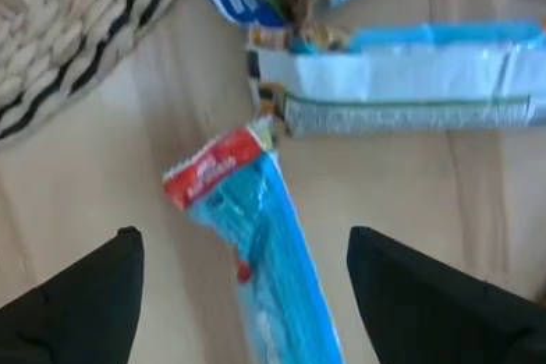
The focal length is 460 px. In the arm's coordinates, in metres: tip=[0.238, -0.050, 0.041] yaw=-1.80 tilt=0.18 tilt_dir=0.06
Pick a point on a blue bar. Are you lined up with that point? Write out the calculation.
Blue bar: pixel (266, 261)
Where the gripper would land: (252, 219)
Offset right in the image ≈ 0.004 m
Offset up in the image ≈ -0.014 m
Image right, in the arm's axes = (cos(yaw), sin(yaw)) = (cos(-1.80), sin(-1.80)) = (-0.227, -0.974)
Image up, in the arm's axes = (-sin(yaw), cos(yaw)) = (0.974, -0.227)
Move = offset right * image right + offset up * image up = 0.004 * (-0.227, -0.974) + (-0.014) * (0.974, -0.227) = (-0.015, -0.001) m
New position = tip + move = (0.238, -0.050) + (-0.015, -0.001) = (0.223, -0.051) m
Length of the move = sqrt((-0.015)^2 + (-0.001)^2) = 0.015 m
Lined up (within 0.02 m)? 0.015 < 0.02, so yes
